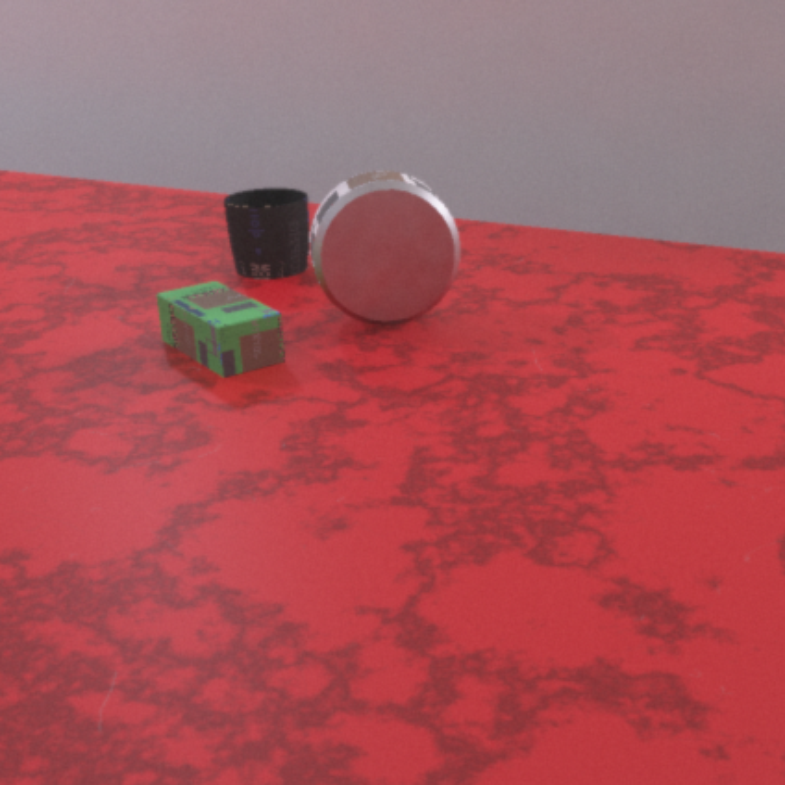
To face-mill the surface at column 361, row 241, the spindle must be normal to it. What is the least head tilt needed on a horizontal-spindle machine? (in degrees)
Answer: 0
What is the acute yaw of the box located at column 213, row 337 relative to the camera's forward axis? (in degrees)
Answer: 33
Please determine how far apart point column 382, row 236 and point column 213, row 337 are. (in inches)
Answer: 4.6
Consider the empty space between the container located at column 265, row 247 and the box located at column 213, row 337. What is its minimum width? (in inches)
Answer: 3.6
